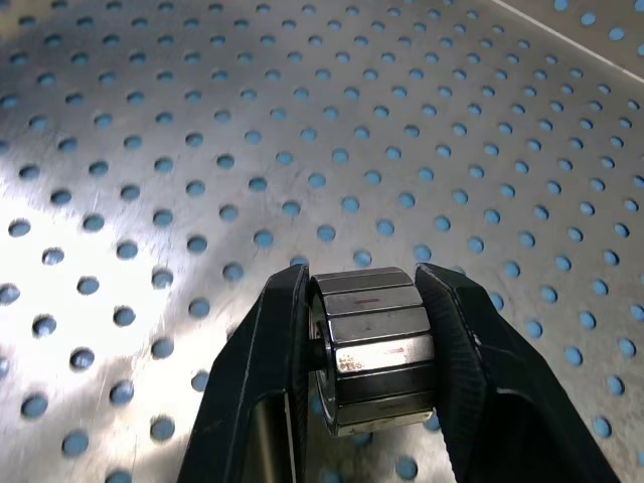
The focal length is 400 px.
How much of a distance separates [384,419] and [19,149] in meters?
0.16

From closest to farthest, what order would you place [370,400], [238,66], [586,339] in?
[370,400], [586,339], [238,66]

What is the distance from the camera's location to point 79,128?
15.4 centimetres

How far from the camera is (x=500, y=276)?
0.15m

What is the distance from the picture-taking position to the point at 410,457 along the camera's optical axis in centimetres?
12.0

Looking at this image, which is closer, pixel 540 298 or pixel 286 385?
pixel 286 385

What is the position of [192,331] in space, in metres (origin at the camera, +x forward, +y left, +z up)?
(0.128, 0.041, -0.028)

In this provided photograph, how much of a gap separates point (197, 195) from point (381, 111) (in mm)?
94

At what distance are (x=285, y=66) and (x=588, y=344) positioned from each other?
0.17m

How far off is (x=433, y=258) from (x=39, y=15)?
20.5 cm

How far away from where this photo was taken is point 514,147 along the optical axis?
0.18 metres

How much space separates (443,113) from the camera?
18.6cm

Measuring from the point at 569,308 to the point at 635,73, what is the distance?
157 millimetres

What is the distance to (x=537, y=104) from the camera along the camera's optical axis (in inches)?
7.85

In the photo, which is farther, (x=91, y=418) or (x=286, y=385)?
(x=91, y=418)

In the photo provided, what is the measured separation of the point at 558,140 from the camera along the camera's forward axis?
7.50 inches

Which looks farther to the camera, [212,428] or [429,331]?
[429,331]

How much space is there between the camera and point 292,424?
0.202 ft

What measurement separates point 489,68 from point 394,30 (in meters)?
0.05

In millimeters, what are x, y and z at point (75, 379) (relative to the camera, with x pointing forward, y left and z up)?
(117, 73, -41)

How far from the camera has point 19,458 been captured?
0.352ft

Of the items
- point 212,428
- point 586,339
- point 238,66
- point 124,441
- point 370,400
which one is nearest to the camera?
point 212,428

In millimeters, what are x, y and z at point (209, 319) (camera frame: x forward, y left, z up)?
(131, 36, -25)
